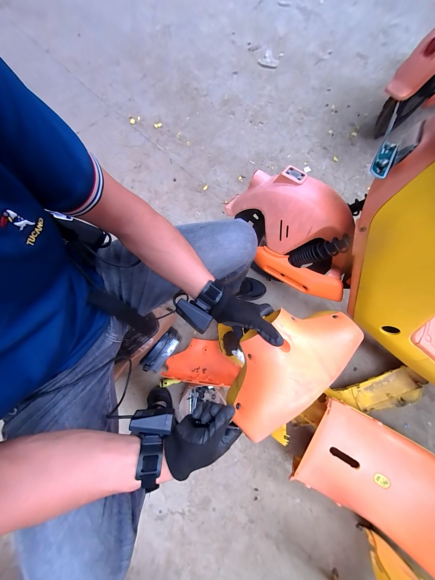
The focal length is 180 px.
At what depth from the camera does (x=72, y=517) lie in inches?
10.98

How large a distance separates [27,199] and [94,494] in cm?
37.5

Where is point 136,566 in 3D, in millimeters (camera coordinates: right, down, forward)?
(-283, 967, 648)

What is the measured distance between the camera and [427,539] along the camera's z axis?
21.32 inches

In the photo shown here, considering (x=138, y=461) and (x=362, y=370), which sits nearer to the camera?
(x=138, y=461)

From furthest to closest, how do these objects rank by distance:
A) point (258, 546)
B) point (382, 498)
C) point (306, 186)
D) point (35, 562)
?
point (258, 546) → point (382, 498) → point (306, 186) → point (35, 562)

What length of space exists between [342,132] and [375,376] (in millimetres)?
1262

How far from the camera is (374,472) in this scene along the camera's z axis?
1.969 ft

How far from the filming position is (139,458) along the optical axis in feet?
0.923

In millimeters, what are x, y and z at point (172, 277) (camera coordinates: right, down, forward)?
(-81, -23, 333)

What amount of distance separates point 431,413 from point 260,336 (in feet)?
3.338

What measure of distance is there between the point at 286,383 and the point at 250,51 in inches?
75.36

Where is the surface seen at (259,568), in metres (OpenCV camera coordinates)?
(0.147, 0.984, 0.654)

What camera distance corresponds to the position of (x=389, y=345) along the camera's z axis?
0.581 meters

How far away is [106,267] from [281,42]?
165.4 centimetres

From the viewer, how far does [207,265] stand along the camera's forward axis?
360 mm

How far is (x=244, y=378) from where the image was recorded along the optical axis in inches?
13.81

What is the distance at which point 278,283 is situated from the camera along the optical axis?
84.7cm

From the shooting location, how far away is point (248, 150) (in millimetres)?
1023

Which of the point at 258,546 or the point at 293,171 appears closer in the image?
the point at 293,171

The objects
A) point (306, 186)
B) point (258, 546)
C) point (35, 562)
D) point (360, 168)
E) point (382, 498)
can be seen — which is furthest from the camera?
point (360, 168)

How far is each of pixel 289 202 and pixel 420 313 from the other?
1.390ft
